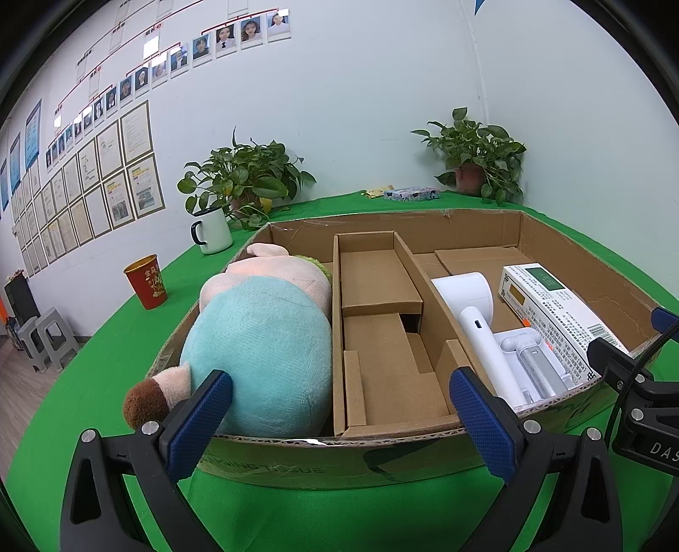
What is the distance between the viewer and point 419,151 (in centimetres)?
111.4

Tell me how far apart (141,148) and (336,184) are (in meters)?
1.267

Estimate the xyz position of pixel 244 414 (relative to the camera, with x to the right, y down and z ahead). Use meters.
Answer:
(-0.048, 0.063, 0.116)

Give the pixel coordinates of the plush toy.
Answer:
[259,339]

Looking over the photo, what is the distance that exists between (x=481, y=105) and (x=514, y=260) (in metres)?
1.132

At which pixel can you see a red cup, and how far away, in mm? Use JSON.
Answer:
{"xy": [146, 280], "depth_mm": 420}

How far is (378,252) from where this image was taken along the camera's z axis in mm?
336

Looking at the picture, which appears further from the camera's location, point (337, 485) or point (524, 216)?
point (524, 216)

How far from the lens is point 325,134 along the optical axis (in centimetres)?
109.7

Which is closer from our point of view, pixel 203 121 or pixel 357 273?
pixel 357 273

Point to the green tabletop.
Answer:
[106, 339]

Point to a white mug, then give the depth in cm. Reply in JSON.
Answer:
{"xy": [212, 229], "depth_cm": 65.6}

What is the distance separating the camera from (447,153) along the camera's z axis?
982mm

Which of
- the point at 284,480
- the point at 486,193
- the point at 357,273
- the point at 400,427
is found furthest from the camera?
the point at 486,193

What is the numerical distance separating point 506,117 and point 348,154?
79.9 centimetres

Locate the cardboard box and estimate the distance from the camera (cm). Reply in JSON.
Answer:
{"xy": [382, 454], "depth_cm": 10.7}

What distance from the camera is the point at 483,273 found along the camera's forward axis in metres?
0.363

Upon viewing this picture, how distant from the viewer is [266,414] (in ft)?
0.392

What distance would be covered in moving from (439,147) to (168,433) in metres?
1.312

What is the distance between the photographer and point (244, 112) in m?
1.031

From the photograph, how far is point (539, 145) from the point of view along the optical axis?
2.140 ft

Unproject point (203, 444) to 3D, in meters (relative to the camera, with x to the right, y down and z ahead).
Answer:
(-0.052, 0.059, 0.077)
